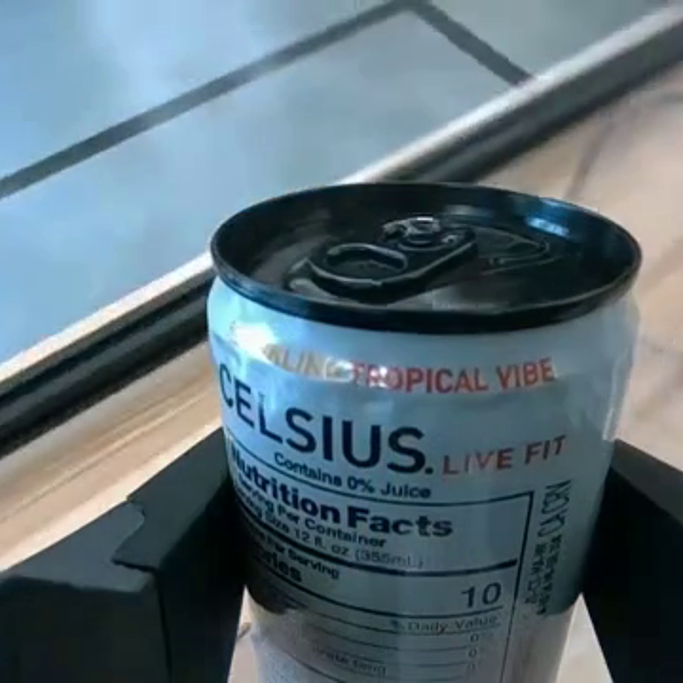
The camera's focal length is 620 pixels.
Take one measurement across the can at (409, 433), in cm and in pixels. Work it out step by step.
Actual span ~ 4.5 cm
Endpoints: (226, 433), (613, 433)
Span in pixels = 613 - 226 = 387 px
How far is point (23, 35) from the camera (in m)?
1.903
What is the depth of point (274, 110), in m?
1.658
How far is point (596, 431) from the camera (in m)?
0.069
